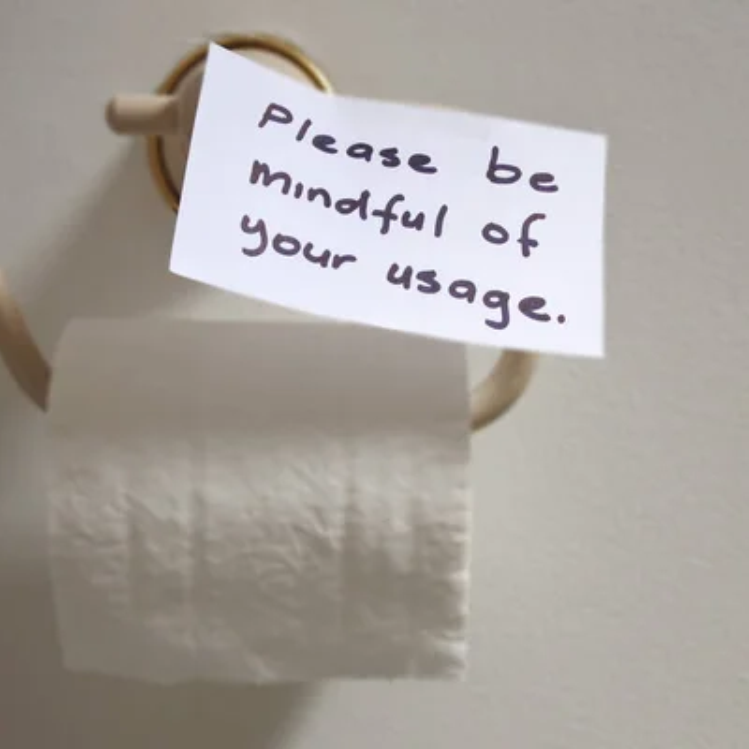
The depth of the handwritten note located at (x=396, y=214) is 0.34 meters.
Along the camera's viewing axis, the white toilet paper located at (x=259, y=502) is 0.35 meters out.
Comparing how far pixel (x=330, y=270) and pixel (x=725, y=377) are from the camera, the nearer is pixel (x=330, y=270).
Of pixel (x=704, y=557) and pixel (x=309, y=588), the camera is farther from pixel (x=704, y=557).
Looking through the camera, the holder arm located at (x=36, y=364) is about 0.36 meters away.
In camera coordinates, the holder ring located at (x=191, y=64) has a depth of 0.39 meters.
